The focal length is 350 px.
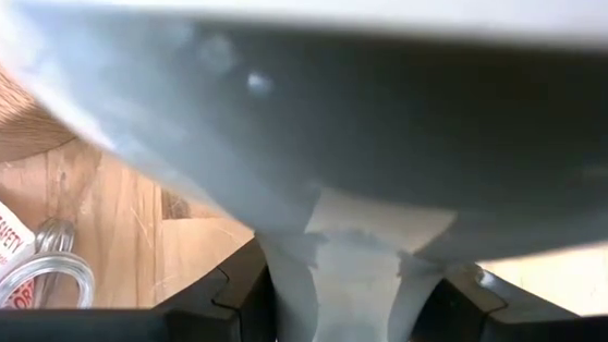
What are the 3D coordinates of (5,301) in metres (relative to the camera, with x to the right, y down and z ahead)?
(-0.090, 0.039, 0.105)

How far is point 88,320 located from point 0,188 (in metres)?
0.12

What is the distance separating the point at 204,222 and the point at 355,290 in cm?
8.0

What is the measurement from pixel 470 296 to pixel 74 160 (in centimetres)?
13.2

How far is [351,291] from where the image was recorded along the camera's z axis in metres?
0.06

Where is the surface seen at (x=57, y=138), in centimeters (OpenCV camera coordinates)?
(-8.5, -1.1, 12.1)

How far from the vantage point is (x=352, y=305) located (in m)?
0.07

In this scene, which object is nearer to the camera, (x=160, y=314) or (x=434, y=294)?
(x=160, y=314)

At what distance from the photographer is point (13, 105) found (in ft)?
0.32

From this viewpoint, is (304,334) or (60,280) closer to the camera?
(304,334)

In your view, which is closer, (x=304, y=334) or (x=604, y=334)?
(x=604, y=334)

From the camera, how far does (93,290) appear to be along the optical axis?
12.0 centimetres

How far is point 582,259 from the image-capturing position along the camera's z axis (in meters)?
0.14

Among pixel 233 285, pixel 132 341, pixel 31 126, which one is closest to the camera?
pixel 132 341

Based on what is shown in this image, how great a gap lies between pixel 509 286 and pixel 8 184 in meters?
0.15

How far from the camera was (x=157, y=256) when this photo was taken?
127 mm

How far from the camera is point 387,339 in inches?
2.88

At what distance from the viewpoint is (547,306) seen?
60 mm

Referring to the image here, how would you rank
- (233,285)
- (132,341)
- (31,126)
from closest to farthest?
(132,341) < (233,285) < (31,126)

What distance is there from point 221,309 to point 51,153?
0.11 m

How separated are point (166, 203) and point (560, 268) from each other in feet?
0.52

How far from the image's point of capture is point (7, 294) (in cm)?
10.6

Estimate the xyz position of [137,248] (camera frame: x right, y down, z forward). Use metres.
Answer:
(-0.060, 0.028, 0.127)
